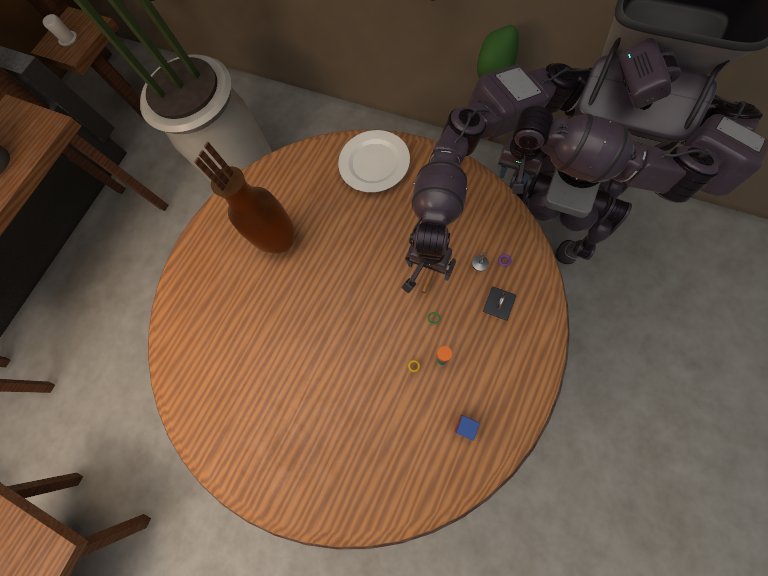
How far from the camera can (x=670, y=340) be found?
6.311ft

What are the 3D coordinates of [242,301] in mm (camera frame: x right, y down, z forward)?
(-474, 45, 1258)

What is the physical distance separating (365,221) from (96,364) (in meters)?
1.99

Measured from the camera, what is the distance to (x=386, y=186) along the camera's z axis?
1.31 m

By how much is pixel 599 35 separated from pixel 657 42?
79.4cm

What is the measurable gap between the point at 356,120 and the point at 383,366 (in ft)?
6.42

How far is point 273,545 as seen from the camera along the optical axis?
6.036 ft

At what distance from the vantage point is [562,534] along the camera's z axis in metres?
1.73

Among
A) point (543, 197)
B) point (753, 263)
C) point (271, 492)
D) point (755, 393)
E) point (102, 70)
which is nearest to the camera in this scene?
point (271, 492)

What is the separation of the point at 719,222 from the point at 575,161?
1.94 m

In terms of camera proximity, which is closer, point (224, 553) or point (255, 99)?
point (224, 553)

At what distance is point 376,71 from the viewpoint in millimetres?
2232

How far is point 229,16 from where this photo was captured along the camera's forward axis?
231.3 cm

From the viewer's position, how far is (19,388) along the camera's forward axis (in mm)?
2017

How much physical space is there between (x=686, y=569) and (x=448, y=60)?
2633 millimetres

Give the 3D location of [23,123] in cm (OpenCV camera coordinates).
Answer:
(-172.7, -78.8, 179.8)

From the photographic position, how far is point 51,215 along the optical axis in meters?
2.35

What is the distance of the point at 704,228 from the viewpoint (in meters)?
2.07

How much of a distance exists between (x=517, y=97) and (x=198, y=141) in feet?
5.33

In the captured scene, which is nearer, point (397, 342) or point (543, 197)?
point (397, 342)

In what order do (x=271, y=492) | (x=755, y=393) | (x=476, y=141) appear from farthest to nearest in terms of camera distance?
(x=755, y=393)
(x=271, y=492)
(x=476, y=141)

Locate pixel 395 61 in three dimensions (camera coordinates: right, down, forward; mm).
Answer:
(65, -1271, 2106)

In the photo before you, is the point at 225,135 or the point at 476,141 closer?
the point at 476,141
